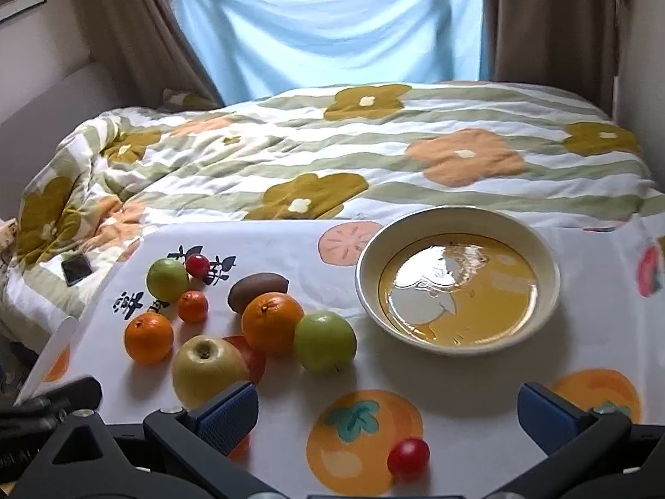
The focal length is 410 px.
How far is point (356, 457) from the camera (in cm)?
30.3
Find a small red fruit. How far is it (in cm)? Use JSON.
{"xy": [408, 457], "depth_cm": 27.8}
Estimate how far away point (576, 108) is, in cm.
111.4
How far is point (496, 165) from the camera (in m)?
0.90
